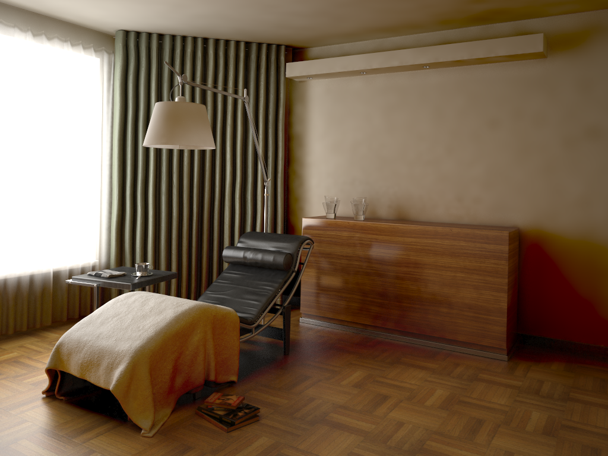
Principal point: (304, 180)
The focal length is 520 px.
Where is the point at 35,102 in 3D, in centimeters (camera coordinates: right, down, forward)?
(-206, -60, 402)

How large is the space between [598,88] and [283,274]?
102 inches

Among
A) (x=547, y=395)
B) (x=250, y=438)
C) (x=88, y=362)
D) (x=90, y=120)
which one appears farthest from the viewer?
(x=90, y=120)

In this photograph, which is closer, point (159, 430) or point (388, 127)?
point (159, 430)

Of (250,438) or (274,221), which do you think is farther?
(274,221)

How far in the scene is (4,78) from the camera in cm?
379

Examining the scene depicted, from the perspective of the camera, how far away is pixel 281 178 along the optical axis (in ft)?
15.9

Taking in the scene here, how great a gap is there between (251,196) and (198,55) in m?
1.35

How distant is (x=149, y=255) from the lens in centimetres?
456

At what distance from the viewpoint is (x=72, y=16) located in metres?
4.16

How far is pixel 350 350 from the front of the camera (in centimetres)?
379

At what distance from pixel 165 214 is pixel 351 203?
5.34 feet

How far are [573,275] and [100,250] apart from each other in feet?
12.3

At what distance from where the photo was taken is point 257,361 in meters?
3.50

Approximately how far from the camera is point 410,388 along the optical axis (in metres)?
3.10

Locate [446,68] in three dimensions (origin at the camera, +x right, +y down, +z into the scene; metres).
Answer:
(1.17, -0.92, 4.30)

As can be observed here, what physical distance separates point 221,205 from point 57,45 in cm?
189

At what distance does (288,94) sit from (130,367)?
3189mm

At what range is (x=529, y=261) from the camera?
13.0ft

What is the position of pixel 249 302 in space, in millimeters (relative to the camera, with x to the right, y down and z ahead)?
(-367, 823, 3547)

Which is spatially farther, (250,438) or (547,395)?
(547,395)

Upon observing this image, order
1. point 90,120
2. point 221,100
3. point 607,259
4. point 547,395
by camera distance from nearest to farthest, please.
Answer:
point 547,395 < point 607,259 < point 90,120 < point 221,100

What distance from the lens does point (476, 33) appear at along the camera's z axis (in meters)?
4.17
